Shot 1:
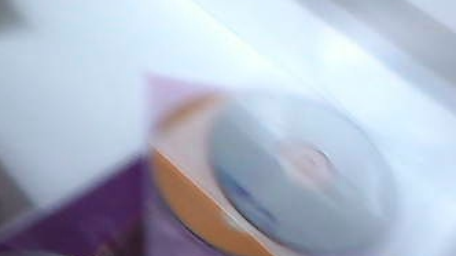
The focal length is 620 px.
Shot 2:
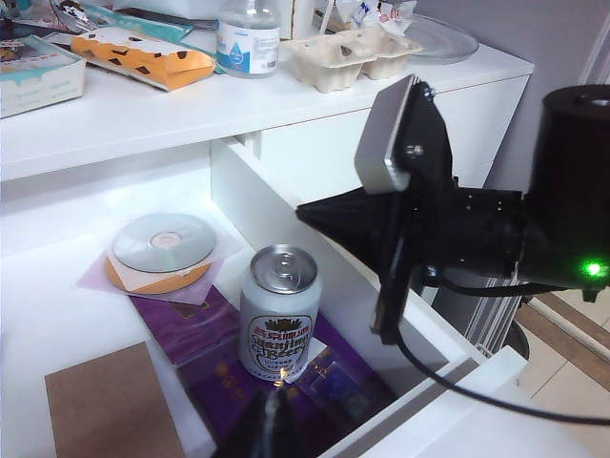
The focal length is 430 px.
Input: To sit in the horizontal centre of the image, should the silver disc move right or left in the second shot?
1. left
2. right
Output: 2.
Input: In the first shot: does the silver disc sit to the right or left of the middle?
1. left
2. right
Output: 2.
